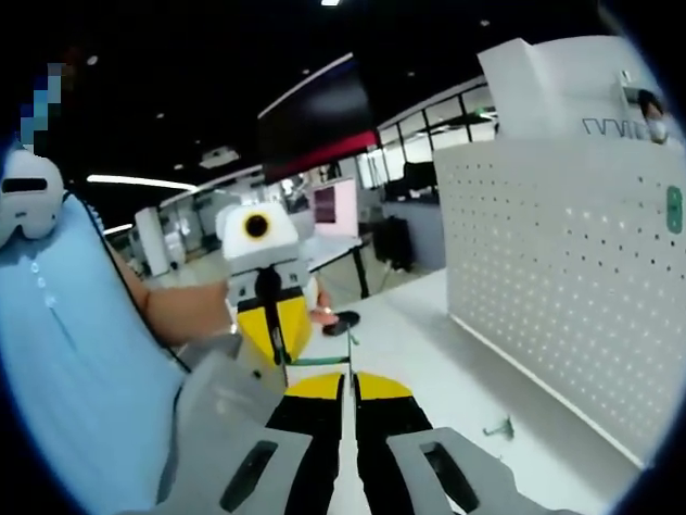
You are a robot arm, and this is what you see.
The white table located at [453, 377] lies at roughly 328 mm from the camera.
Measured from the camera, the small loose metal hook located at [498, 429] is 200 mm away.
The spot at [365, 319] has a depth from the camera of 570 mm.
